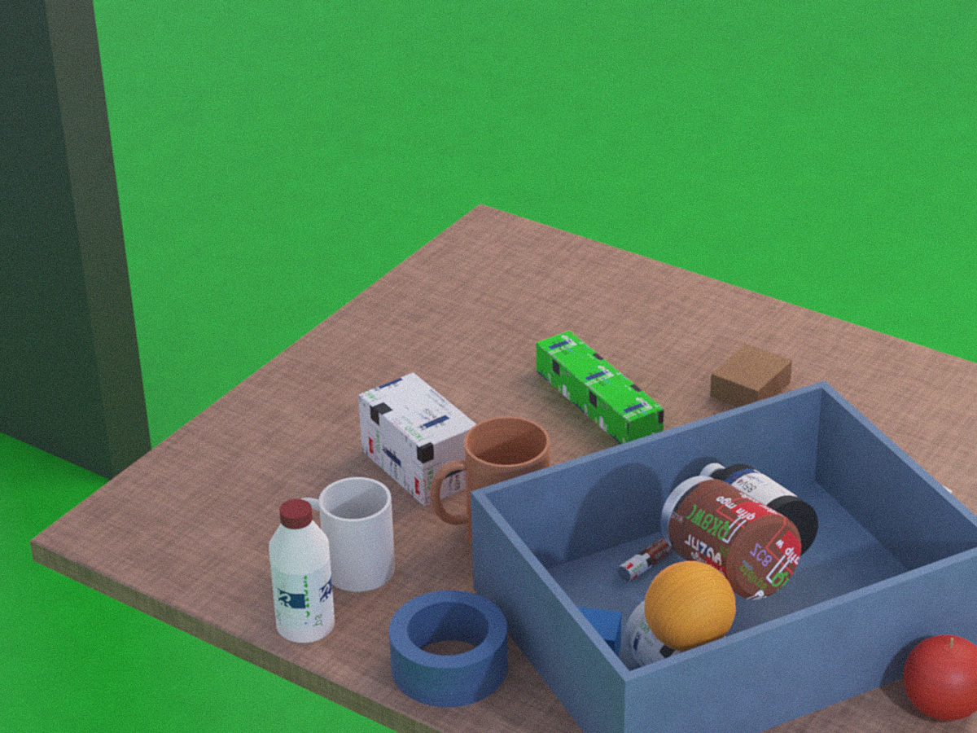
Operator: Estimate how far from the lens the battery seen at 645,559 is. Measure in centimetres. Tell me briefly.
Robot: 215 cm from the camera.
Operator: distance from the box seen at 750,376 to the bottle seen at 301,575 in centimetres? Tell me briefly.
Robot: Estimated: 61 cm.
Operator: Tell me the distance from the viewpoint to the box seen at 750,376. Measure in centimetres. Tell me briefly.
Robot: Close to 239 cm.
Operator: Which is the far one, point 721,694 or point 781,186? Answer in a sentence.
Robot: Point 781,186 lies farther out.
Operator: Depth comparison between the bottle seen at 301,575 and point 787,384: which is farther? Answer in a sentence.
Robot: That's point 787,384.
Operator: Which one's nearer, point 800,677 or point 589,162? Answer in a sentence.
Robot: It looks like point 800,677 is nearer.
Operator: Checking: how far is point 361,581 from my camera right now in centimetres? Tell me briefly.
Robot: 214 cm, roughly.
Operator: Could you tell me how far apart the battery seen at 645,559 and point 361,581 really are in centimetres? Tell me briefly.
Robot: Somewhere around 28 cm.
